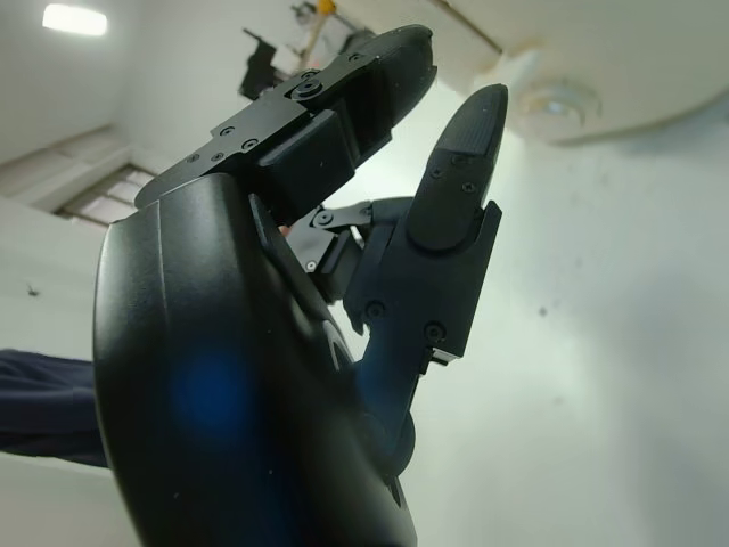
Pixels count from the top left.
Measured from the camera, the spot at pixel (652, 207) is 5.3 in away.
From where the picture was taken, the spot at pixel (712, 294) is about 4.3 in away.
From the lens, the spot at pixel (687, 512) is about 3.8 in away.
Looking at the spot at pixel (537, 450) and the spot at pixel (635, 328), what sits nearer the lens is the spot at pixel (635, 328).
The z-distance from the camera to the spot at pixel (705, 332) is 4.2 in.
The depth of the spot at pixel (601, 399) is 5.1 in.
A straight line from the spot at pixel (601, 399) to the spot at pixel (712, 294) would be 2.1 in long.
